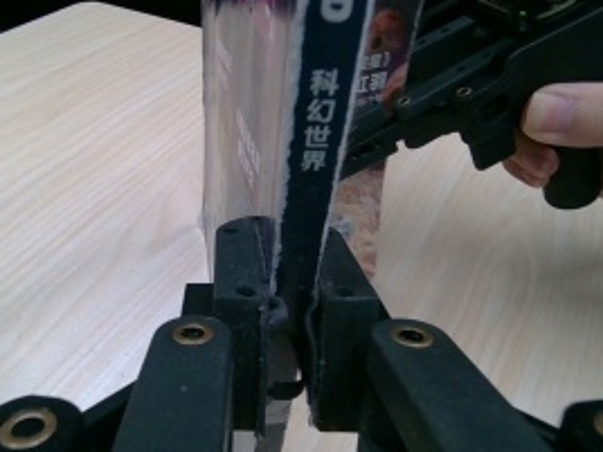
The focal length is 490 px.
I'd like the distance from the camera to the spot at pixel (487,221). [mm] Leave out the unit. 337
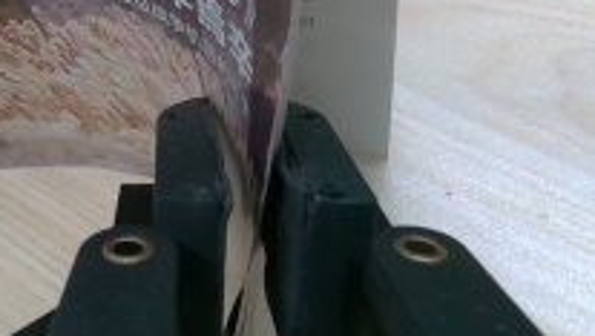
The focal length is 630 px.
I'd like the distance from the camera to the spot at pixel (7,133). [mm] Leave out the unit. 155
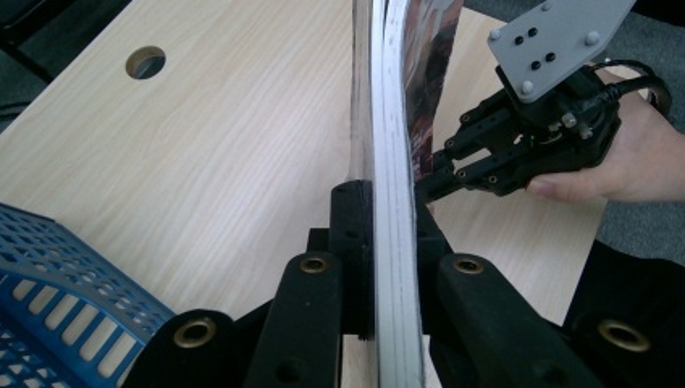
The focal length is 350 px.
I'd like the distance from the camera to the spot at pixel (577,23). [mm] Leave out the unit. 168
